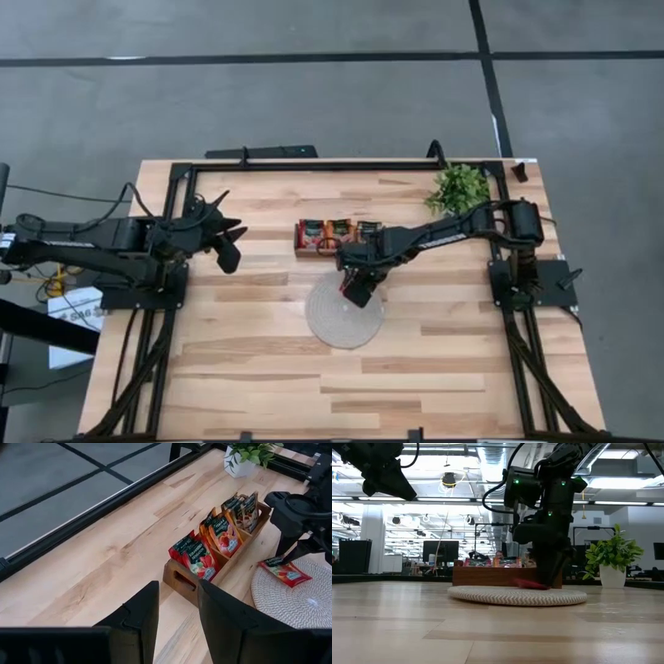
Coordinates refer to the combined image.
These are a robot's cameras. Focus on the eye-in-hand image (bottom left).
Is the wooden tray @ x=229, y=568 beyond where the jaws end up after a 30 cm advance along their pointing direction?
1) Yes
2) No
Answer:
2
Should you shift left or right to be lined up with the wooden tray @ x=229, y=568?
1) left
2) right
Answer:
2
